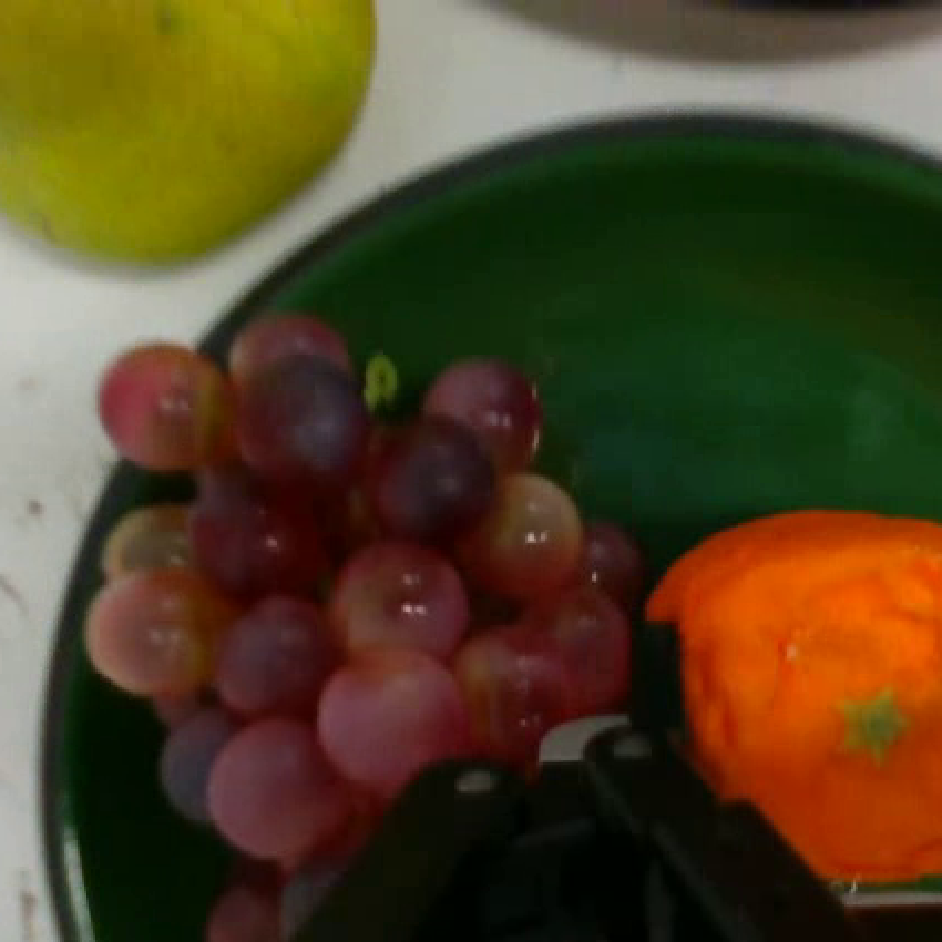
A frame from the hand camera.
Q: If I poke the right side of the orange fruit at (854, 688), as seen in the image, does it move closer to the green pear at (142, 111)?
A: yes
Q: From the camera's view, would pushing the grapes at (344, 577) on its left side make it slide toward the green pear at (142, 111)?
A: no
Q: If you covered the half of the photo that doesn't show the orange fruit at (854, 688), which half would stay visible, right or left?
A: right
